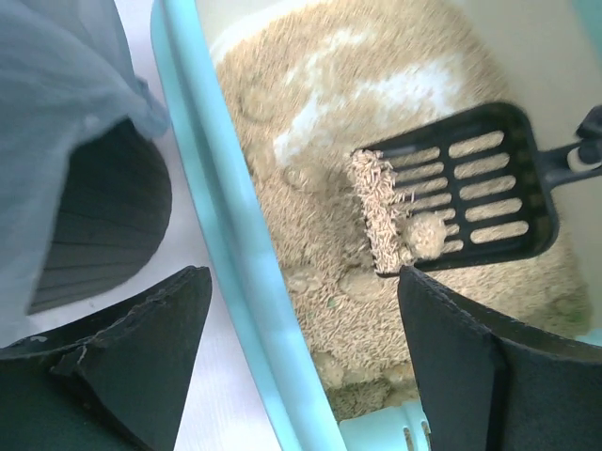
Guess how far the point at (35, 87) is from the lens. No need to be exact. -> 11 cm
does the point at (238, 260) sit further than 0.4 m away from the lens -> No
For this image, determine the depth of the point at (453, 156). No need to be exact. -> 25 cm
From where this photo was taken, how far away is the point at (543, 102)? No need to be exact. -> 33 cm
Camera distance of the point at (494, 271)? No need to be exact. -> 33 cm
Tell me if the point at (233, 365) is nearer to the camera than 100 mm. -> No
